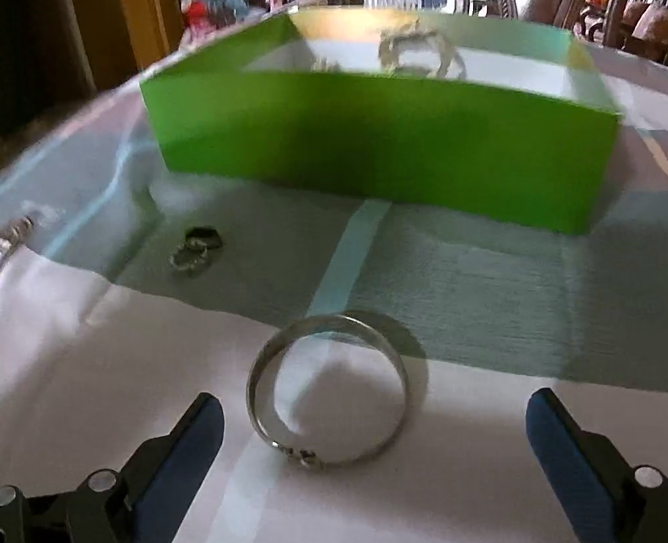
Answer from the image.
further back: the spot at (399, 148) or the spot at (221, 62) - The spot at (221, 62).
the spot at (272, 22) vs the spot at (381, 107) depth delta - 152 millimetres.
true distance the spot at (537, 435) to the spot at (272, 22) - 386 millimetres.
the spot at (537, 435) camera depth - 96 millimetres.
